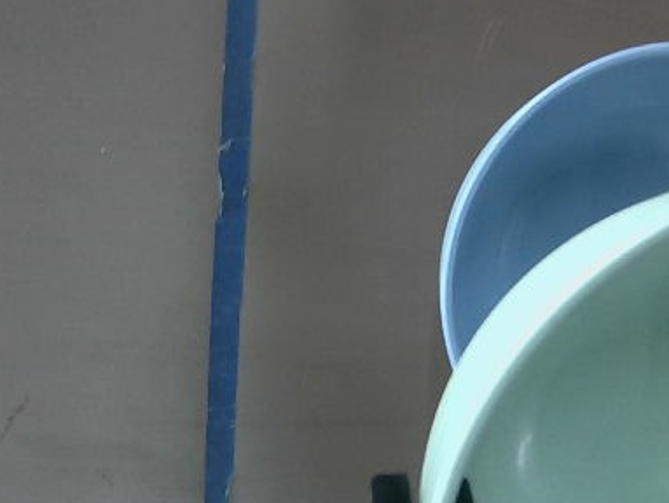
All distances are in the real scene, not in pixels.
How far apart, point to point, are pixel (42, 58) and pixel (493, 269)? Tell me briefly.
Best guess: 0.159m.

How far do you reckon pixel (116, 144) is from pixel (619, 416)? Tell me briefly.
Straight line: 0.175m.

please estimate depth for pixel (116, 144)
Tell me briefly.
It's about 0.265m away.

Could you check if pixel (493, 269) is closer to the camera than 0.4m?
Yes

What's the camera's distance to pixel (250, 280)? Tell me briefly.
It's roughly 0.278m from the lens.

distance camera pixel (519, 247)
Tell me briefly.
Maybe 0.266m.

